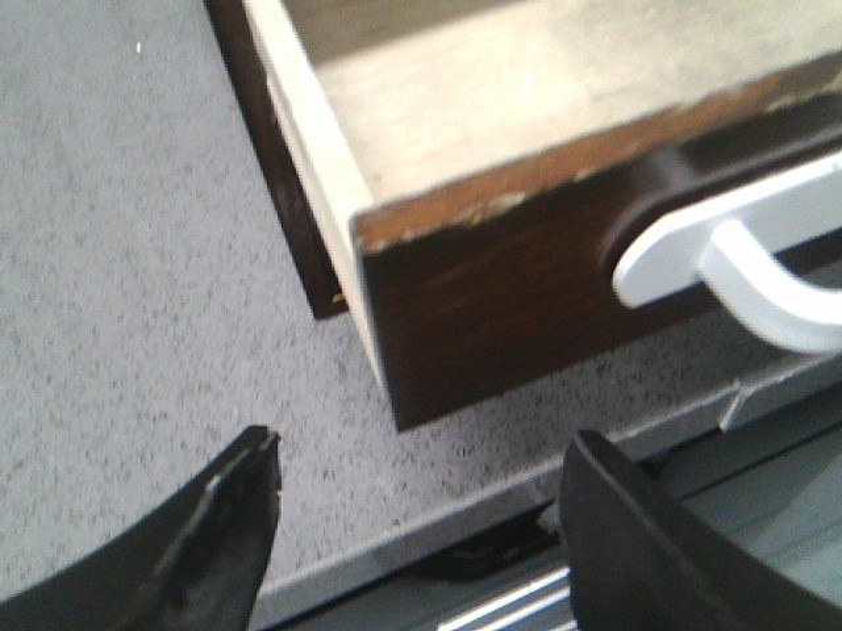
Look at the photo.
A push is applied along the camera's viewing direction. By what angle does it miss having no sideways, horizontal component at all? About 35 deg.
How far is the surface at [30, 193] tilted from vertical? About 90 deg.
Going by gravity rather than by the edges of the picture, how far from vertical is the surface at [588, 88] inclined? About 84 deg.
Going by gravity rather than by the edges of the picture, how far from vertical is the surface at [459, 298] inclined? About 0 deg.
